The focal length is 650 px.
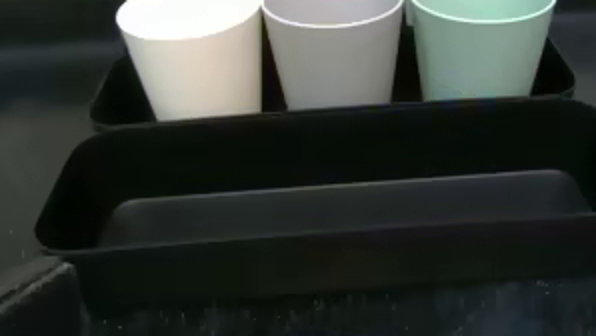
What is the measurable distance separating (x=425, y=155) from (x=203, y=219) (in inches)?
4.72

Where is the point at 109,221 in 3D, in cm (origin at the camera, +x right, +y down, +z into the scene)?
(-9.7, 2.7, 35.0)

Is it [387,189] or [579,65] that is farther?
[579,65]

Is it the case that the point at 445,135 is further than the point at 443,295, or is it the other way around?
the point at 445,135

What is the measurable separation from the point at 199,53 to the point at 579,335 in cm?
22.3

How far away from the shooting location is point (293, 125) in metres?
0.337

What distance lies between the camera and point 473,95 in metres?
0.339

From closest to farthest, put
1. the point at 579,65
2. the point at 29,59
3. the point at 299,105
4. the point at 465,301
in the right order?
the point at 465,301 → the point at 299,105 → the point at 579,65 → the point at 29,59

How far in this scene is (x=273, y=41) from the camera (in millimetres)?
358

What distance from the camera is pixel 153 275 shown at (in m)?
0.284

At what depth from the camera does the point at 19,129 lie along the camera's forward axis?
429mm

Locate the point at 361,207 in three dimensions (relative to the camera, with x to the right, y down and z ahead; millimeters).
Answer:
(33, 20, 336)

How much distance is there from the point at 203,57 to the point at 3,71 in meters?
0.228

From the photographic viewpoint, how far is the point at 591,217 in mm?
259

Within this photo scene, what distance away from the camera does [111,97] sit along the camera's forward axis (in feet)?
1.329

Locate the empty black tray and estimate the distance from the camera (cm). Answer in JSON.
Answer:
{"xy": [327, 275], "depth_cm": 28.3}

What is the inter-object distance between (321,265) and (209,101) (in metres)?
0.124

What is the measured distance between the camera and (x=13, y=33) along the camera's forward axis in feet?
1.679
